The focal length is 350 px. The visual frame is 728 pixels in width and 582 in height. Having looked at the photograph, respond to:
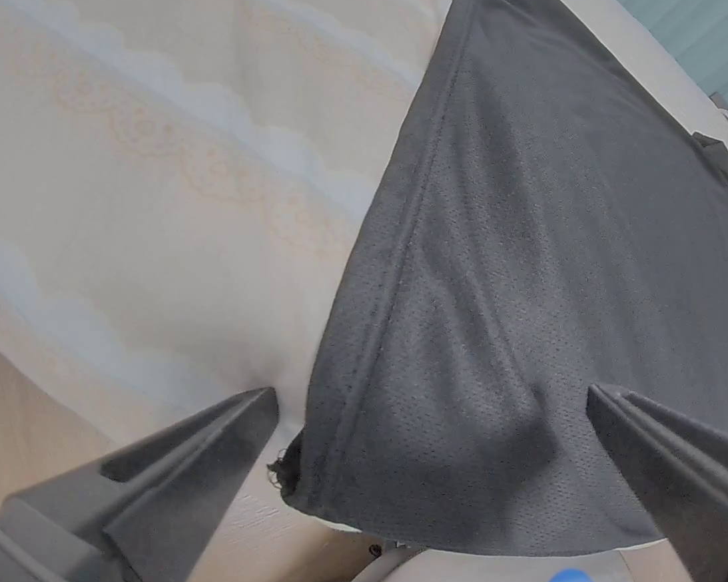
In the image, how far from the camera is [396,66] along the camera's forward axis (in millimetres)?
136

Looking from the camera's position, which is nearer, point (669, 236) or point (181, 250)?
point (181, 250)

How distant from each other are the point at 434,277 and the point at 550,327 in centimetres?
5.2

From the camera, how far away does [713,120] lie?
1.979 ft

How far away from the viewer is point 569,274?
0.429ft

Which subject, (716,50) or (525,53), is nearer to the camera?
(525,53)

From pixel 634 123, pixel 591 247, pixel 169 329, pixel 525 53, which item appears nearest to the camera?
pixel 169 329

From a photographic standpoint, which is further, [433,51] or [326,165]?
[433,51]

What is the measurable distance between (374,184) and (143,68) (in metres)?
0.090

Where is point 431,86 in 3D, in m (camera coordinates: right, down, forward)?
(0.028, -0.092, 0.136)

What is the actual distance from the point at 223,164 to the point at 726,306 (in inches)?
14.41

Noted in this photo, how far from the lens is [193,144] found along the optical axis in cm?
9.5

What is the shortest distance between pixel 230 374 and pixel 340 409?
2.9cm

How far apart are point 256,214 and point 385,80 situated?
0.277 ft

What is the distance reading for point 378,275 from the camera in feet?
0.339

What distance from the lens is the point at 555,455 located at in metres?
0.105

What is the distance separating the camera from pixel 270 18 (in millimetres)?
119

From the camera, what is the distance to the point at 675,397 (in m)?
0.139

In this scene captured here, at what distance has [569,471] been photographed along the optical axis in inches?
4.15

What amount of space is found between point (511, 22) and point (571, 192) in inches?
6.15

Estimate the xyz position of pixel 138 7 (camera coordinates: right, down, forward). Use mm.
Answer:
(-96, -104, 98)

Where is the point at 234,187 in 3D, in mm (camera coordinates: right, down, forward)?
(-38, -29, 96)

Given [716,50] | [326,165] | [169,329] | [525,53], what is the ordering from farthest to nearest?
[716,50] > [525,53] > [326,165] > [169,329]
